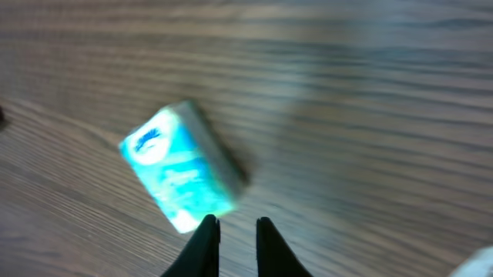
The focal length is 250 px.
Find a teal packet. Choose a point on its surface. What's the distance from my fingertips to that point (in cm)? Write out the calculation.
Where the fingertips would meet: at (243, 229), depth ≈ 9.5 cm
Teal packet: at (190, 176), depth ≈ 14.6 cm
Forward = object depth − fingertip depth = 14.6 − 9.5 = 5.1 cm
Right of the fingertips ≈ -3.1 cm
Down from the fingertips ≈ -1.2 cm
Total distance = √(forward² + right² + down²) = √(5.1² + (-3.1)² + (-1.2)²) = 6.1 cm
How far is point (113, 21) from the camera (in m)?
0.167
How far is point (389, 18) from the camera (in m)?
0.121
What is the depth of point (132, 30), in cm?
16.5
